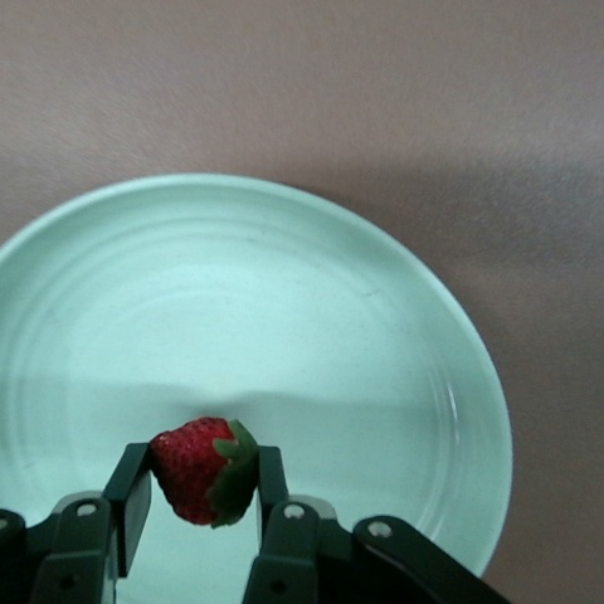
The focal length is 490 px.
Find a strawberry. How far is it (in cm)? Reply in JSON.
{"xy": [201, 459], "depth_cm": 14.1}
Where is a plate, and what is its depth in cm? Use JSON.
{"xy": [160, 302], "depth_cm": 17.6}
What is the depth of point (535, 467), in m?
0.179
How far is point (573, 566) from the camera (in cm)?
18.7
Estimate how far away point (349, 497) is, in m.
0.183
